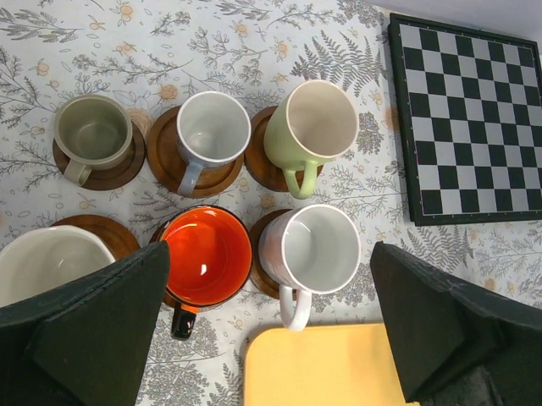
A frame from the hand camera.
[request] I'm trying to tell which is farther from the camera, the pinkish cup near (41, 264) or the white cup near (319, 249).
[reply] The white cup
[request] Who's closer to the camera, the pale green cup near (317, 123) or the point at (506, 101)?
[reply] The pale green cup near (317, 123)
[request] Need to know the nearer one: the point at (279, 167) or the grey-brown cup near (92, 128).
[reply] The grey-brown cup near (92, 128)
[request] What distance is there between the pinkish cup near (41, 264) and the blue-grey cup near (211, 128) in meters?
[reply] About 0.208 m
